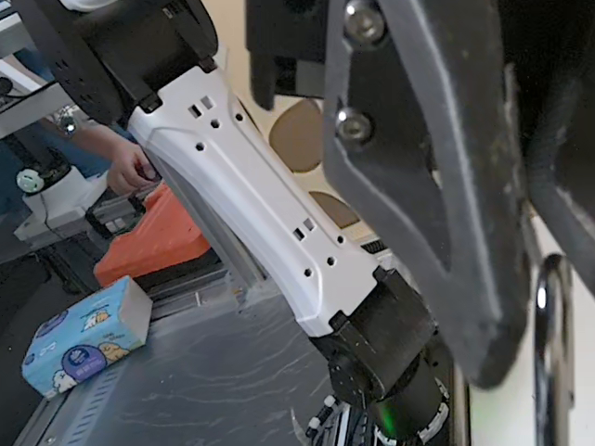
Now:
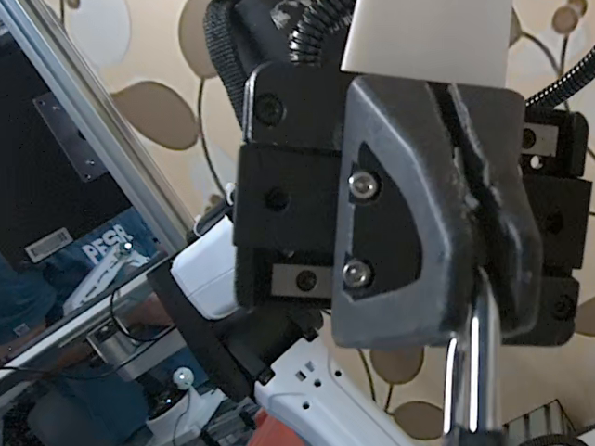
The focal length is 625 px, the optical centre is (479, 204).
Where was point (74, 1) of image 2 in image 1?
out of view
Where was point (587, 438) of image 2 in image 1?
hidden
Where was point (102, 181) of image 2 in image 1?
out of view
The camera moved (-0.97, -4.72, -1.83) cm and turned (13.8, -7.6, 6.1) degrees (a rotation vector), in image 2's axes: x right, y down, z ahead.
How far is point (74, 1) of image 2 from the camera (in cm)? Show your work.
In image 1: out of view, so can't triangulate
Estimated depth ≈ 68.7 cm
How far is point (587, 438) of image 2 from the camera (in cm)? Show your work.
In image 1: hidden, so can't triangulate
Estimated depth ≈ 73.2 cm
